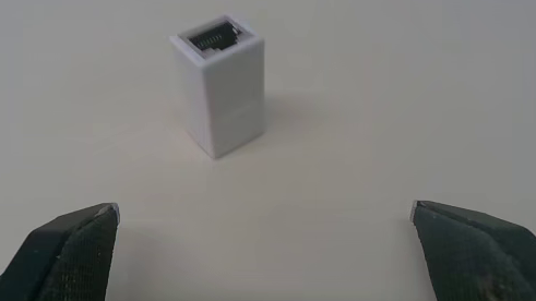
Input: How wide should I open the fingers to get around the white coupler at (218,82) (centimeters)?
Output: Best guess: 2.3 cm.
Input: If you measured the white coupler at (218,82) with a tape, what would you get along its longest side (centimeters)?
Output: close to 3.8 cm
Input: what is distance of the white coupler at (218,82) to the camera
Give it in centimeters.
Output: 10.9 cm.
